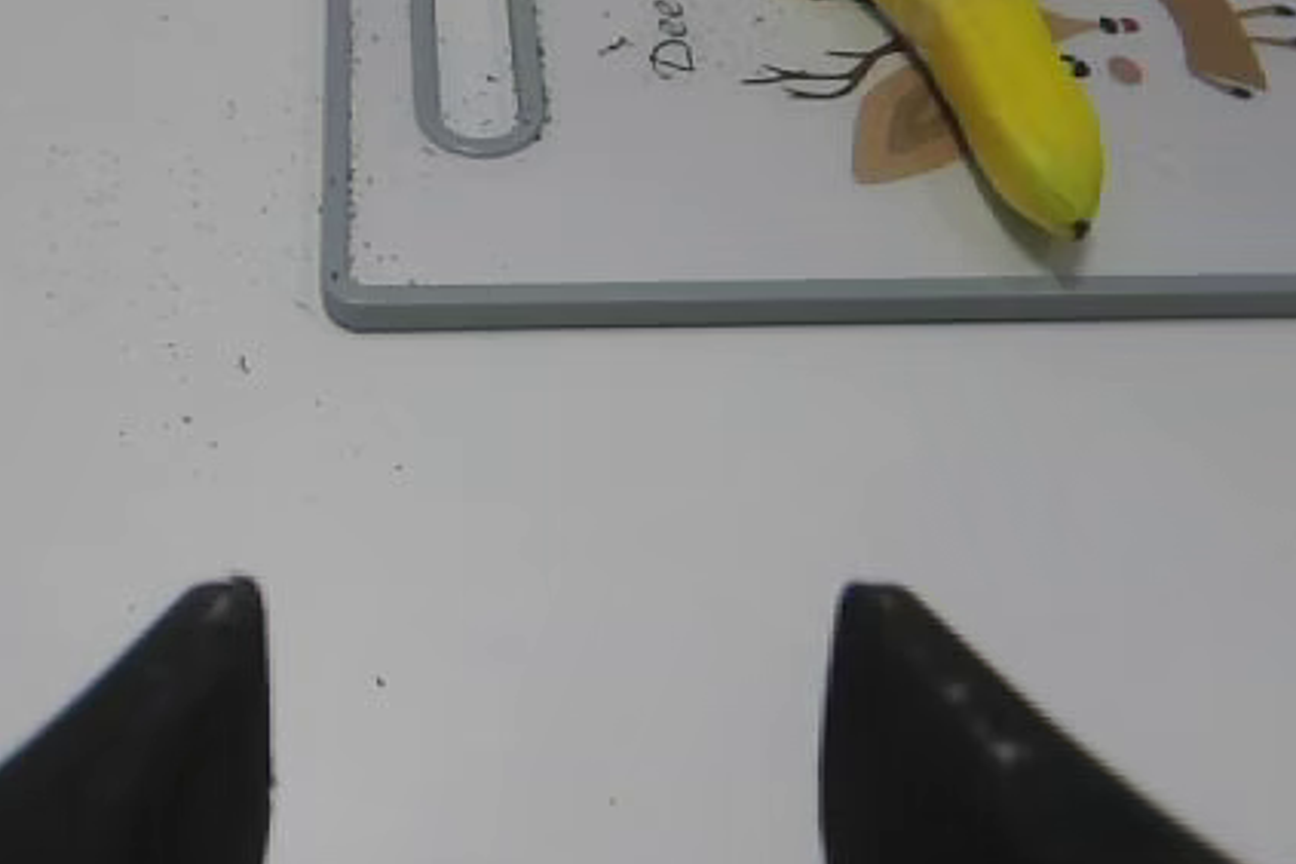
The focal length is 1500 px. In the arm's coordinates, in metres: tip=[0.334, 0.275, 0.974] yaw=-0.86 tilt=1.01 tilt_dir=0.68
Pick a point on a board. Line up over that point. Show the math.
Board: at (700, 142)
Spot straight below the gripper: below the image
Error right in the image ≈ 0.062 m
Error up in the image ≈ 0.268 m
Image right, in the arm's axes = (cos(yaw), sin(yaw)) = (cos(-0.86), sin(-0.86)) = (0.652, -0.758)
Image up, in the arm's axes = (-sin(yaw), cos(yaw)) = (0.758, 0.652)
Move = error right × image right + error up × image up = 0.062 × (0.652, -0.758) + 0.268 × (0.758, 0.652) = (0.244, 0.128) m
New position = tip + move = (0.334, 0.275) + (0.244, 0.128) = (0.578, 0.403) m
Distance to move = √(0.244² + 0.128²) = 0.276 m
Lined up before the move (within 0.02 m)? 0.276 ≥ 0.02, so no
